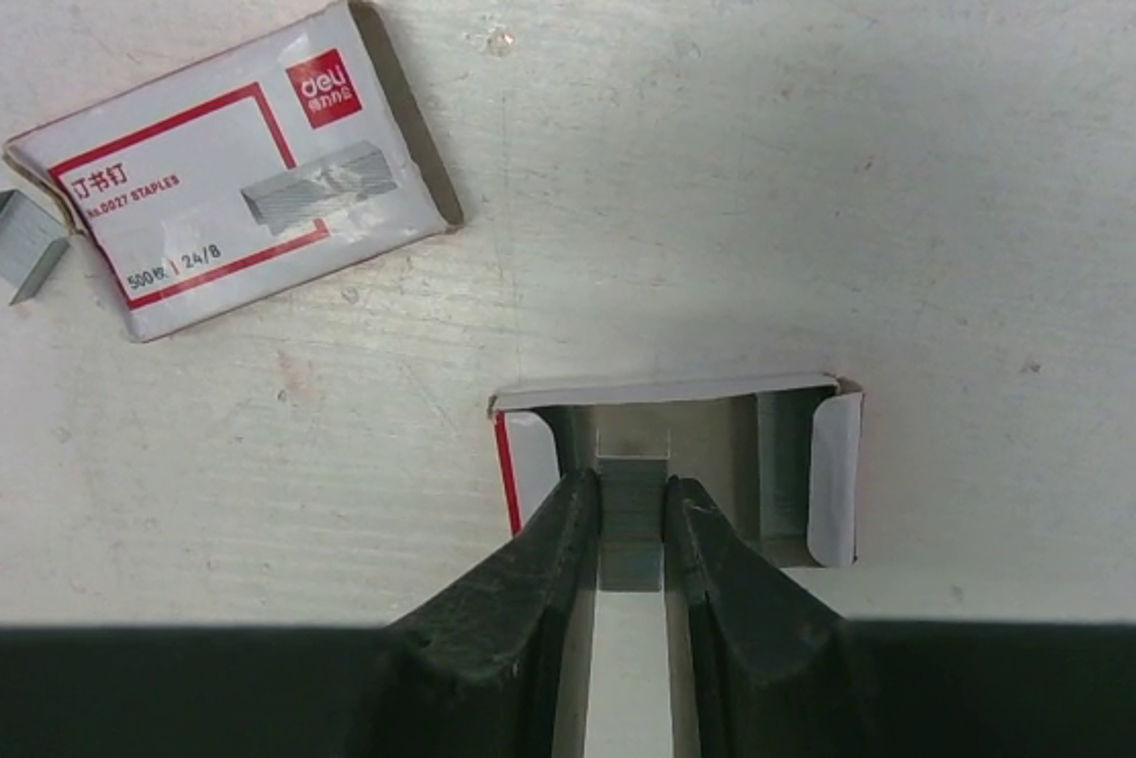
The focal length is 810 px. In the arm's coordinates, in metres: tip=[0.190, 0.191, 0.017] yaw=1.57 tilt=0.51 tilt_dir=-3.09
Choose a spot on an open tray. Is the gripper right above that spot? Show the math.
Open tray: pixel (832, 487)
Spot straight below the gripper: (632, 485)
Offset right in the picture: about 0.039 m
Offset up in the picture: about -0.004 m
Picture right, in the arm's axes = (cos(yaw), sin(yaw)) = (cos(1.57), sin(1.57)) = (0.001, 1.000)
Picture up, in the arm's axes = (-sin(yaw), cos(yaw)) = (-1.000, 0.001)
Move = offset right * picture right + offset up * picture up = 0.039 * (0.001, 1.000) + (-0.004) * (-1.000, 0.001) = (0.004, 0.039) m
Target = tip + move = (0.190, 0.191) + (0.004, 0.039) = (0.194, 0.230) m
Distance to move = sqrt(0.004^2 + 0.039^2) = 0.039 m
Lined up (within 0.02 m)? 0.039 >= 0.02, so no
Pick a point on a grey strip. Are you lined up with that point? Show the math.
Grey strip: pixel (630, 534)
Spot straight below the gripper: (632, 485)
Offset right in the picture: about 0.000 m
Offset up in the picture: about -0.009 m
Picture right, in the arm's axes = (cos(yaw), sin(yaw)) = (cos(1.57), sin(1.57)) = (0.001, 1.000)
Picture up, in the arm's axes = (-sin(yaw), cos(yaw)) = (-1.000, 0.001)
Move = offset right * picture right + offset up * picture up = 0.000 * (0.001, 1.000) + (-0.009) * (-1.000, 0.001) = (0.009, 0.000) m
Target = tip + move = (0.190, 0.191) + (0.009, 0.000) = (0.199, 0.191) m
Distance to move = sqrt(0.009^2 + 0.000^2) = 0.009 m
Lined up (within 0.02 m)? 0.009 < 0.02, so yes
